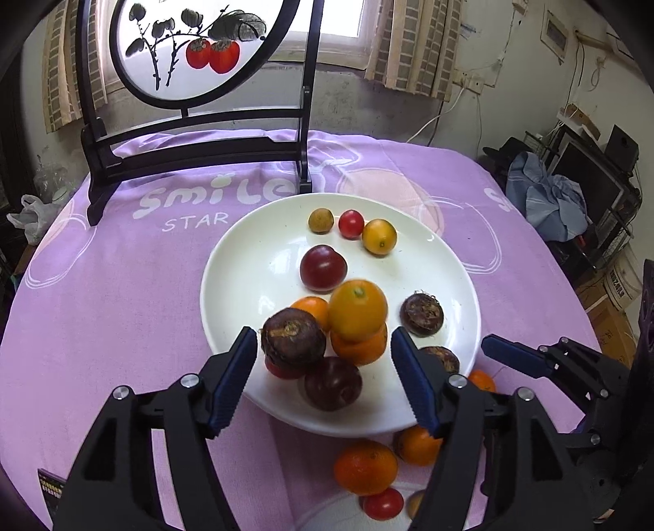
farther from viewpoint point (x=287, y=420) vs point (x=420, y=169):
point (x=420, y=169)
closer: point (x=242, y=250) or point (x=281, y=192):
point (x=242, y=250)
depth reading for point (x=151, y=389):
0.154 m
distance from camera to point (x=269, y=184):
0.336 m
